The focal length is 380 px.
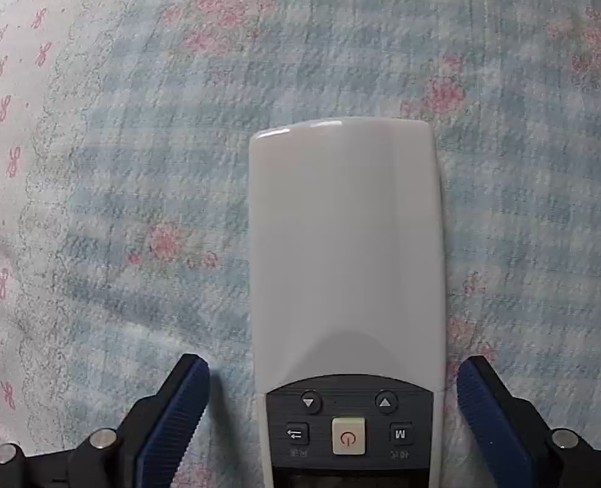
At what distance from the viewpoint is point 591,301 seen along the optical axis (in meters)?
0.106

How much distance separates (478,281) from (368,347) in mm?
44

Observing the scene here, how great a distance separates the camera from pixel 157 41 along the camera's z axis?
0.475ft

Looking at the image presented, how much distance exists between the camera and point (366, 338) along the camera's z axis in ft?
0.350

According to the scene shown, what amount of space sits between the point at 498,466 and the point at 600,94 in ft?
0.476

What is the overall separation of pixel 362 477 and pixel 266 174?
0.102m

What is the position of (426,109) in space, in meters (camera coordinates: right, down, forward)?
(0.044, -0.048, 0.123)

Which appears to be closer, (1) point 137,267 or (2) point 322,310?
(2) point 322,310

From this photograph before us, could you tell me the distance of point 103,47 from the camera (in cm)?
15.1

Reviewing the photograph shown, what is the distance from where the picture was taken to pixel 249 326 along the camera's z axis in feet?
0.421

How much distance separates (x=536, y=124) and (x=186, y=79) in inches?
5.39

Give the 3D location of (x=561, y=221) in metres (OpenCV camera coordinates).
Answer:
(0.092, -0.009, 0.111)

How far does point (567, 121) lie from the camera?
0.370 ft

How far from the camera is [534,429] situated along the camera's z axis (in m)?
0.066

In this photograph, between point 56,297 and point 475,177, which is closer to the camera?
point 475,177

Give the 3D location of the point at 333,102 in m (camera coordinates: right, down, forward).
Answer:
(0.011, -0.050, 0.128)

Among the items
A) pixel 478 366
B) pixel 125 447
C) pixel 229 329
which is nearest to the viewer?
pixel 125 447

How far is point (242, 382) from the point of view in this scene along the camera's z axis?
0.419 feet

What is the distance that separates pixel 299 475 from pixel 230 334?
0.054m

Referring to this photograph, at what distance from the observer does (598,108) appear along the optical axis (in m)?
0.110

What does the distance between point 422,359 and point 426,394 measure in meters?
0.011

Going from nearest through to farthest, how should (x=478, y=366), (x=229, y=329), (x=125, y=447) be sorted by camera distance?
(x=125, y=447) → (x=478, y=366) → (x=229, y=329)
